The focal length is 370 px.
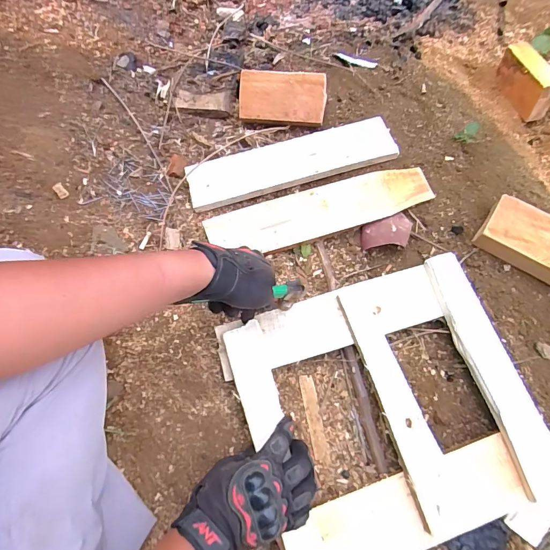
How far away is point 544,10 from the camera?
111.7 centimetres

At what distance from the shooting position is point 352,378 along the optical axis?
1.913 feet

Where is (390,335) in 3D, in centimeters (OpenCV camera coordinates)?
(18.4, 9.7, 58.9)

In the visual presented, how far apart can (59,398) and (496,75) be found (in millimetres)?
1080

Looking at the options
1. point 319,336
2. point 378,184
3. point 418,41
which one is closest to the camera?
point 319,336

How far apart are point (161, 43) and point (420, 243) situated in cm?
71.2

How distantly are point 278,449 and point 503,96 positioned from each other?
3.052 ft

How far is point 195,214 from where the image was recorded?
66.0 centimetres

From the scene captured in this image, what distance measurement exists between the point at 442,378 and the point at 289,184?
0.414 m

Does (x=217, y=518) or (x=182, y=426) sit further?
(x=182, y=426)

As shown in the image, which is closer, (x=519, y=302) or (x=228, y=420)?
(x=228, y=420)

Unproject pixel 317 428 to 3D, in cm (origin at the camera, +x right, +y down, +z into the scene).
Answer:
(6.3, 22.9, 55.2)

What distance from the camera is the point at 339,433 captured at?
21.85 inches

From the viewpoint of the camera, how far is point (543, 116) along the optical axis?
2.718ft

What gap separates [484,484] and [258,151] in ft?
2.081

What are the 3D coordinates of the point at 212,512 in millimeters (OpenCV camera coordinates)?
(-66, 252, 392)

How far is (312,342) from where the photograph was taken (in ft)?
1.844

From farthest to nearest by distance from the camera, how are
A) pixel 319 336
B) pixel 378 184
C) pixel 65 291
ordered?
pixel 378 184 → pixel 319 336 → pixel 65 291

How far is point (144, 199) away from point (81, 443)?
1.359ft

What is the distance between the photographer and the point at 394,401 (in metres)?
0.512

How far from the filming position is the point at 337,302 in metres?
0.580

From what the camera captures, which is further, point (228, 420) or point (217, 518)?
point (228, 420)

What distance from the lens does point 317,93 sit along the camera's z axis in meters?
0.705
